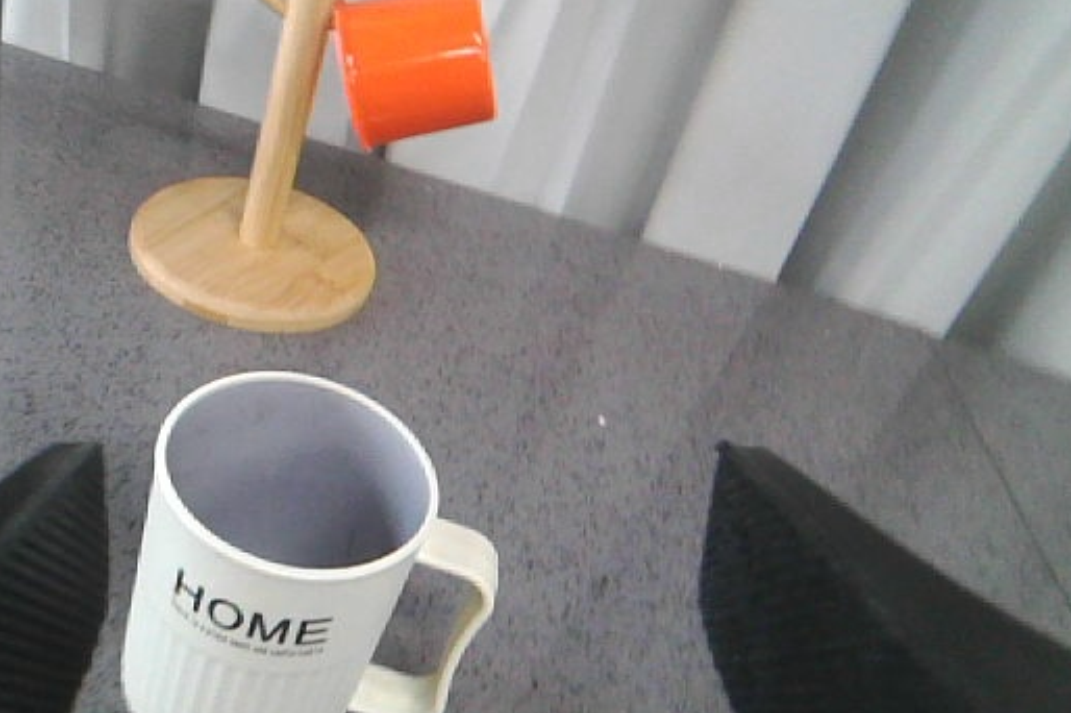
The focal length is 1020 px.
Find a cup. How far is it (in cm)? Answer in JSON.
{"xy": [292, 513], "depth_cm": 35.3}
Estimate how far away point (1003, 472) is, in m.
0.58
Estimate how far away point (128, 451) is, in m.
0.41
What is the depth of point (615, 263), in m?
0.66
